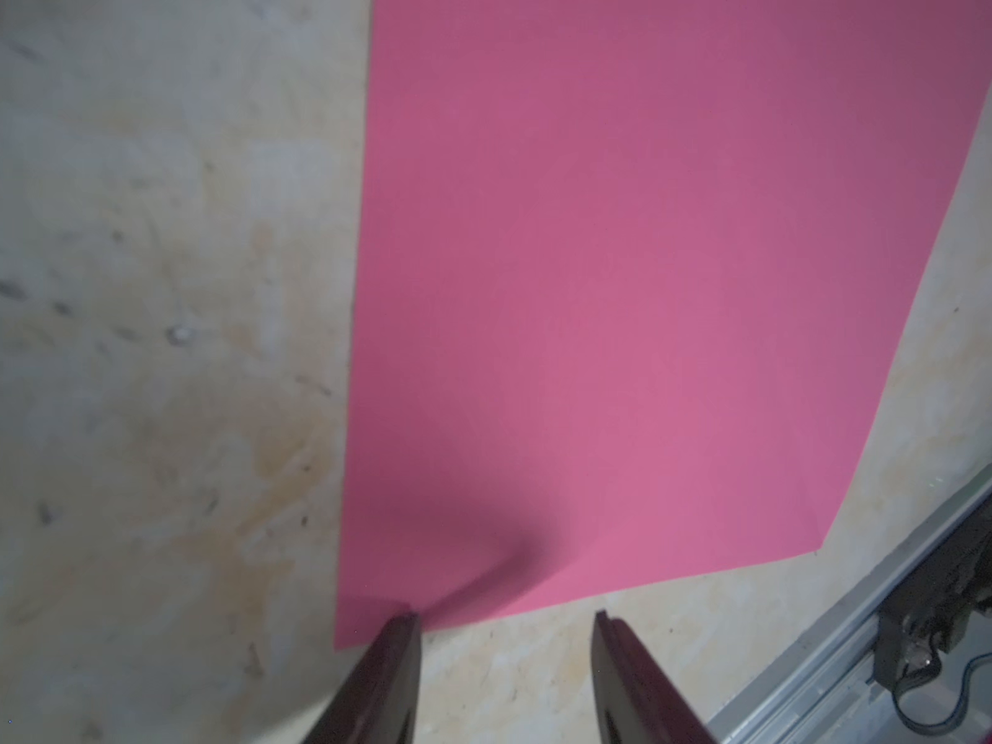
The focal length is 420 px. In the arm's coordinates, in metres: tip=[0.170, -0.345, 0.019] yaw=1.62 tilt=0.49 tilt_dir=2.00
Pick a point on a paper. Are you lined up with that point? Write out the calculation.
Paper: at (657, 290)
Going straight down, the gripper lands at: (479, 605)
Offset right in the picture: about 0.043 m
Offset up in the picture: about 0.068 m
Picture right, in the arm's axes = (cos(yaw), sin(yaw)) = (cos(1.62), sin(1.62)) = (-0.049, 0.999)
Picture up, in the arm's axes = (-sin(yaw), cos(yaw)) = (-0.999, -0.049)
Move = offset right * picture right + offset up * picture up = 0.043 * (-0.049, 0.999) + 0.068 * (-0.999, -0.049) = (-0.070, 0.040) m
Goal = tip + move = (0.170, -0.345) + (-0.070, 0.040) = (0.100, -0.305) m
Length of the move = sqrt((-0.070)^2 + 0.040^2) = 0.081 m
Lined up (within 0.02 m)? 0.081 >= 0.02, so no
